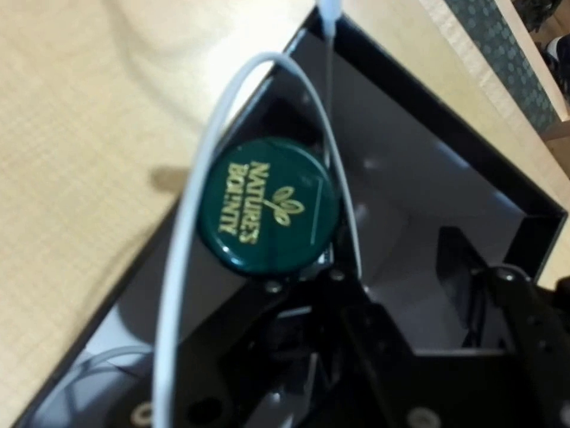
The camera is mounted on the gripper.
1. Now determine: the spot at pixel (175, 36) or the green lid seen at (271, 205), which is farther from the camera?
spot at pixel (175, 36)
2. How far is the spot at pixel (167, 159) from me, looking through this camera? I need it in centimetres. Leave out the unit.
22.4
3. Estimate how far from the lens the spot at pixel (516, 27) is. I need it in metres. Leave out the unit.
0.683
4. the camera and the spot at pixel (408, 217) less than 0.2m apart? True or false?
false
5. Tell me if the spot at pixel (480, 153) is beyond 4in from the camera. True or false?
true
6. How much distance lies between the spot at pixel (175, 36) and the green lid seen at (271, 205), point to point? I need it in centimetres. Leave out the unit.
13.8
